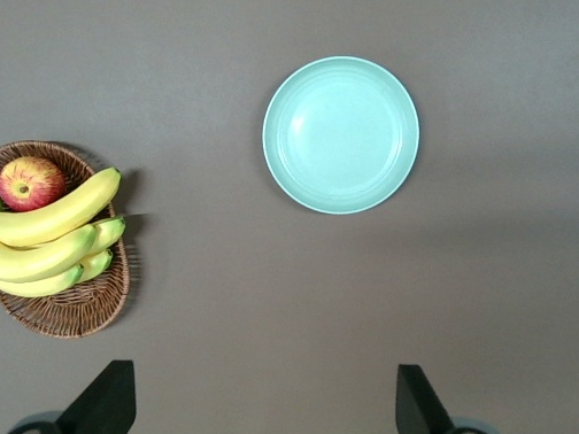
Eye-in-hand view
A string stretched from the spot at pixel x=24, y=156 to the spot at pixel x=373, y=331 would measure 21.0 in.
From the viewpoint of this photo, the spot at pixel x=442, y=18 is 21.9 in away.
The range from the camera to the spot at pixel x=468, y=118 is 22.8 in.
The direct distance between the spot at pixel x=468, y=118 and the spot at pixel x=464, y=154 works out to 1.8 in.
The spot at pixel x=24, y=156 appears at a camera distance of 23.0 in.
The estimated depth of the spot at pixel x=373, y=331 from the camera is 25.2 in.
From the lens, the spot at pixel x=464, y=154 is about 23.1 in away.
